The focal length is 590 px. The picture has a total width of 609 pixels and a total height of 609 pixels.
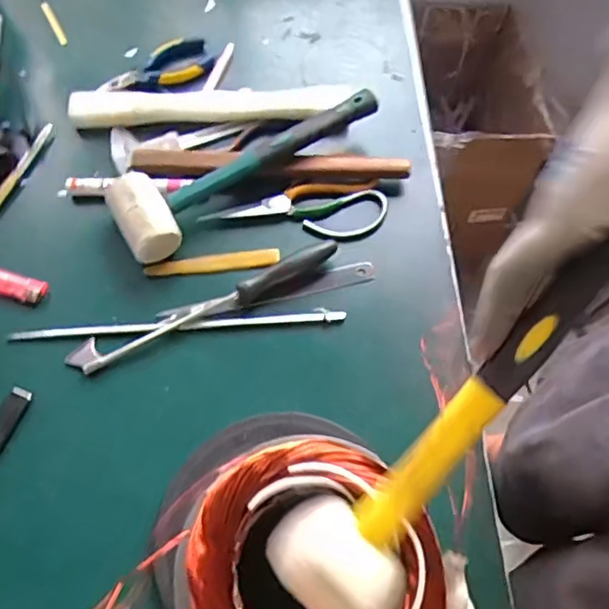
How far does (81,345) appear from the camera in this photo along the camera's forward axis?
20.91 inches

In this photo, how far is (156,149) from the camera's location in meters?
0.607

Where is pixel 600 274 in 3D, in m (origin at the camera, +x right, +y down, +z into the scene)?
(0.137, -0.014, 0.272)

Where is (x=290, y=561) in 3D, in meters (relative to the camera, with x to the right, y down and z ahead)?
(-0.007, 0.130, 0.298)

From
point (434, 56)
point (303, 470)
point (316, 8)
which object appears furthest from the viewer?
point (434, 56)

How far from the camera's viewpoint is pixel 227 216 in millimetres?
587

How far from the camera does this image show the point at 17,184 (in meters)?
0.605

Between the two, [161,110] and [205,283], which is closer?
[205,283]

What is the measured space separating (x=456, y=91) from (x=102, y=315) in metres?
1.122

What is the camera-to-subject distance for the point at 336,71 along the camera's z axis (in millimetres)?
690

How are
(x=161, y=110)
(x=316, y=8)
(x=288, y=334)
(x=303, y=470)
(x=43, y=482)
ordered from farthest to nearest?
(x=316, y=8) → (x=161, y=110) → (x=288, y=334) → (x=43, y=482) → (x=303, y=470)

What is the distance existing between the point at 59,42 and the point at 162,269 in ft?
1.170

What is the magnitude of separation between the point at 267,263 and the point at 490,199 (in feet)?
2.631

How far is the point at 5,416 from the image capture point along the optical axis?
504 millimetres

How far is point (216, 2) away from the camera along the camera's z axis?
2.386ft

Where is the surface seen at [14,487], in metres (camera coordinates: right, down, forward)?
(-0.235, 0.149, 0.479)

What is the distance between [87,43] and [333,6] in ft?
1.000

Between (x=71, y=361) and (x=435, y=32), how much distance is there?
106.2 centimetres

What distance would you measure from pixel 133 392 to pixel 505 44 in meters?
1.122

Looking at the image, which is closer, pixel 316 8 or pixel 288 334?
pixel 288 334

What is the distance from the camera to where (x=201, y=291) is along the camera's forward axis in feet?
1.839

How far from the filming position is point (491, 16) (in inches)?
46.78

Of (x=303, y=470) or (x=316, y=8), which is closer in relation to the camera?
(x=303, y=470)
